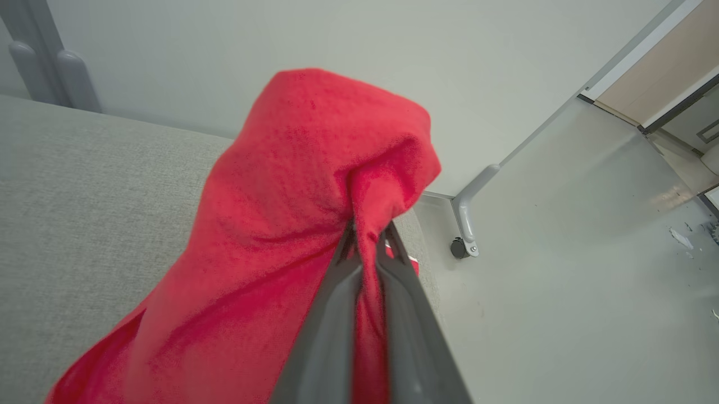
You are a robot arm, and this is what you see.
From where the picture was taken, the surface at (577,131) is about 86.0 inches away.
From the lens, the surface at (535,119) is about 25.7 inches away.
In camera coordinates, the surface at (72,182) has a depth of 8.4 inches.
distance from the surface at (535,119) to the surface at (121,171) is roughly 30.4 inches
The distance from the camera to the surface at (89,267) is 7.4 inches.
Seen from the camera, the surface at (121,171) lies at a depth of 9.3 inches.
